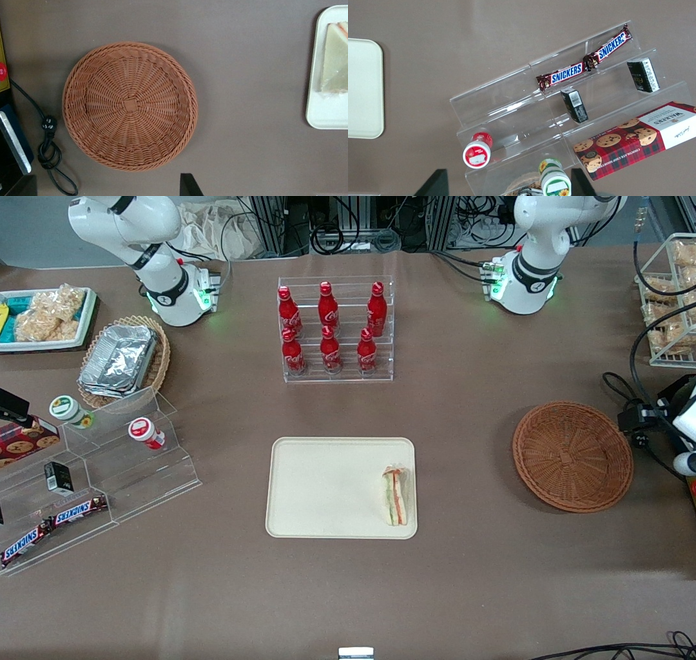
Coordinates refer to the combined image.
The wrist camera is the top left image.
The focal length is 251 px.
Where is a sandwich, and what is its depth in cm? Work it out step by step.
Pixel: (335, 58)
Edges: (334, 23), (334, 92)
Size in pixels = 92 − 23 = 69 px
True size ≈ 14.7 cm
Depth = focal length × true size / size in pixels = 251 × 14.7 / 69 = 53.5 cm
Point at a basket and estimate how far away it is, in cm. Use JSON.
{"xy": [129, 105], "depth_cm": 57.7}
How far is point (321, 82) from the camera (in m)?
0.535
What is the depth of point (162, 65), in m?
0.535
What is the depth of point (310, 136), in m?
0.565
